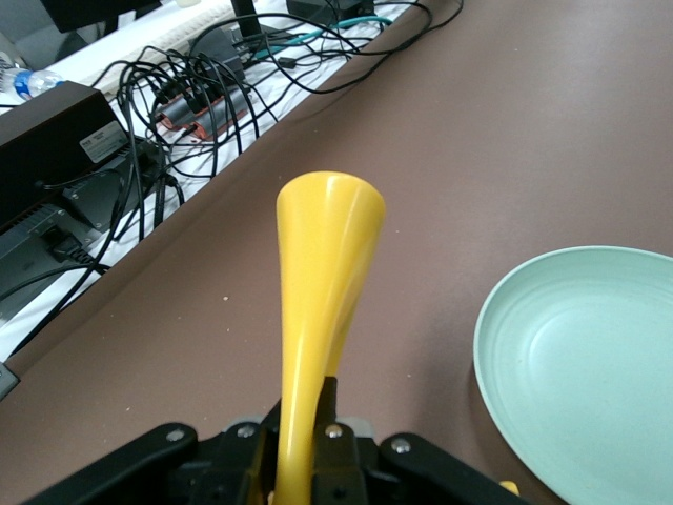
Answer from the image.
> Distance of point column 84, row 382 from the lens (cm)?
35.3 cm
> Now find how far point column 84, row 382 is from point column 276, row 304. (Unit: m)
0.179 m
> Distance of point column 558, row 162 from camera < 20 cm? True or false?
false
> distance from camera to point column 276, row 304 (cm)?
37.1 cm
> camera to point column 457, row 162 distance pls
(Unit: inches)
17.9 in
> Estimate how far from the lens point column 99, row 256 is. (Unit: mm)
432 mm
